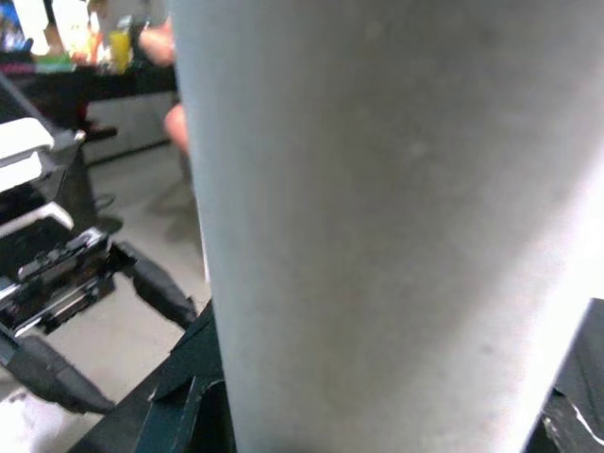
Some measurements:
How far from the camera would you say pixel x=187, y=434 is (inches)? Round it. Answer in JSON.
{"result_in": 2}
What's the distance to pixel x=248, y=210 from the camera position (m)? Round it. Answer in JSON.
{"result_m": 0.05}
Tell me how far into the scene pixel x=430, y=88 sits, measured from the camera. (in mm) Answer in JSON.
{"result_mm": 35}
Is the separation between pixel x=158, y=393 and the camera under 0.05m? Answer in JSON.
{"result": false}
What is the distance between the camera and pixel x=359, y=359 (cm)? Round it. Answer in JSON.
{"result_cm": 5}
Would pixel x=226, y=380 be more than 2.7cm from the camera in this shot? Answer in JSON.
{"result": true}
